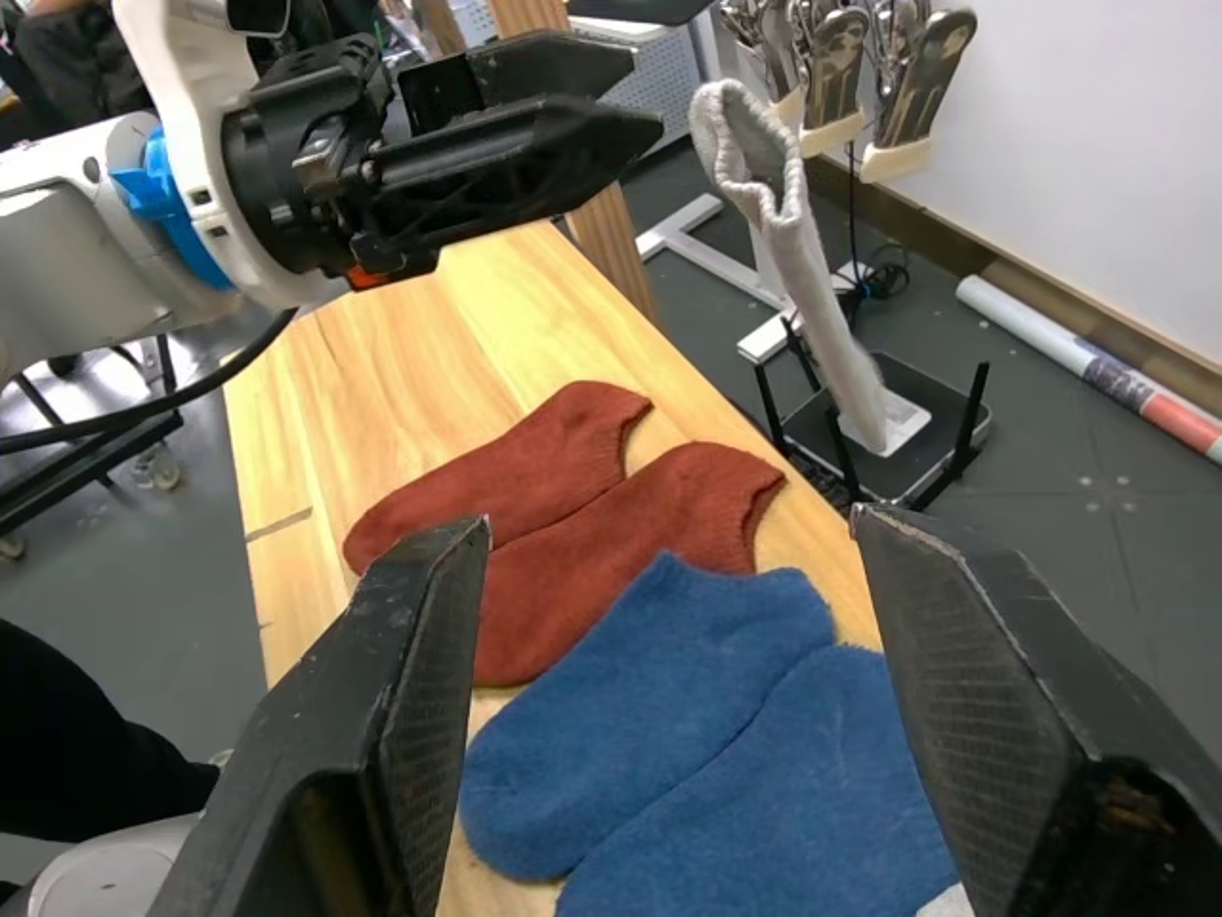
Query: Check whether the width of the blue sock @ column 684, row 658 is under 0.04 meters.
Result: no
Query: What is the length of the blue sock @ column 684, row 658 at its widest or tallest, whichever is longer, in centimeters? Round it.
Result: around 17 centimeters
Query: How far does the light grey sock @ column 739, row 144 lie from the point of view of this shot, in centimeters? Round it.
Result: around 26 centimeters
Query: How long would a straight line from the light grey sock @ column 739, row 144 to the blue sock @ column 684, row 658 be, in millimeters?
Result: around 204 millimeters
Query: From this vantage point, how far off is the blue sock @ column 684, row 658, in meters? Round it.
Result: around 0.32 meters
